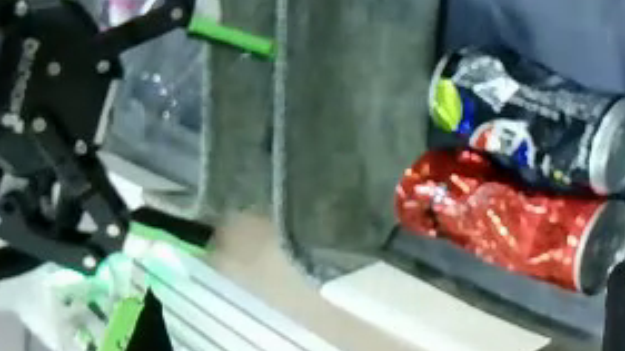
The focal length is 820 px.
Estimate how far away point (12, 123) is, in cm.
32.1
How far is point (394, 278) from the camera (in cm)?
46.2
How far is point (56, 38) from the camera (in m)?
0.329
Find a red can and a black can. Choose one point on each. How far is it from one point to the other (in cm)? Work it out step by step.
Red can: pixel (563, 241), depth ≈ 38.9 cm
Black can: pixel (568, 136), depth ≈ 39.5 cm
Gap across the image ≈ 5.1 cm
Depth gap = 39.5 - 38.9 = 0.6 cm
Distance = sqrt(gap across the image^2 + depth gap^2) = sqrt(5.1^2 + 0.6^2) = 5.1 cm
